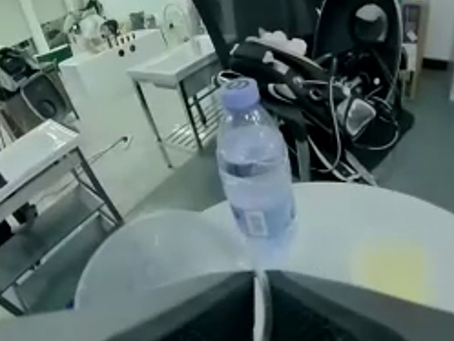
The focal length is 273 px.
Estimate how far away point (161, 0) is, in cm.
500.8
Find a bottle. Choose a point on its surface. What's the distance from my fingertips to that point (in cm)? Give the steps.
Where the fingertips would meet: at (243, 263), depth ≈ 10.7 cm
Bottle: at (254, 159), depth ≈ 22.8 cm
Ahead = object depth - fingertip depth = 22.8 - 10.7 = 12.1 cm
Right of the fingertips ≈ 0.2 cm
Down from the fingertips ≈ -3.3 cm
Distance = √(ahead² + right² + down²) = √(12.1² + 0.2² + (-3.3)²) = 12.5 cm
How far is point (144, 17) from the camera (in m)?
4.850
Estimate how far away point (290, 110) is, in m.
0.611
